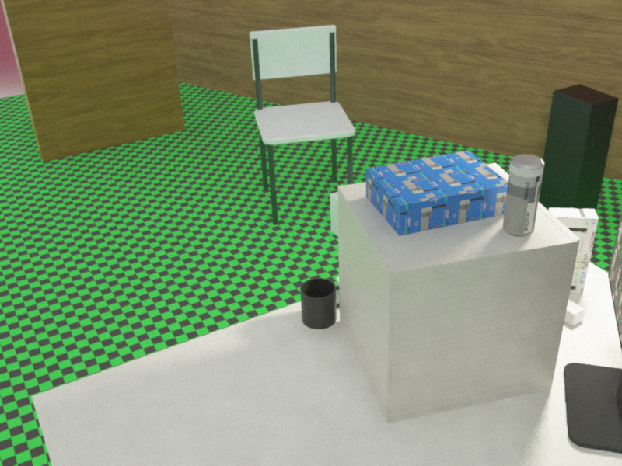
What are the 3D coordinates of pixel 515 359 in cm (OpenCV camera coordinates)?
(37.5, 23.4, 131.1)

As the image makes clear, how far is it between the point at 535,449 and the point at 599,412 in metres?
0.15

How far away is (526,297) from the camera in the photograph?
1239mm

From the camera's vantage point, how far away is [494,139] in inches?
162.72

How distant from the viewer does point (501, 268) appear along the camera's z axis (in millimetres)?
1192

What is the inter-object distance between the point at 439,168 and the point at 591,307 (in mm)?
551

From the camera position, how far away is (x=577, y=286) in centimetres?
162.4

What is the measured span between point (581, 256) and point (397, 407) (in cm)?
58.9

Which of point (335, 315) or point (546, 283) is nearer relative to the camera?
point (546, 283)

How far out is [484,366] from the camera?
1301 mm

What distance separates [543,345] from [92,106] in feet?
11.62

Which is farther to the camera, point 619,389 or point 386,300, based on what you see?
point 619,389

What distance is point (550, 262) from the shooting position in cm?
121.2

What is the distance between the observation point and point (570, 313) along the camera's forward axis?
60.18 inches

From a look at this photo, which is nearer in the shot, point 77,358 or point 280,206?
point 77,358

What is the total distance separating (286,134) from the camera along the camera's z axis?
10.939ft

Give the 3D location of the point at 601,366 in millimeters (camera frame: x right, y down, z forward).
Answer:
(574, 264, 1412)
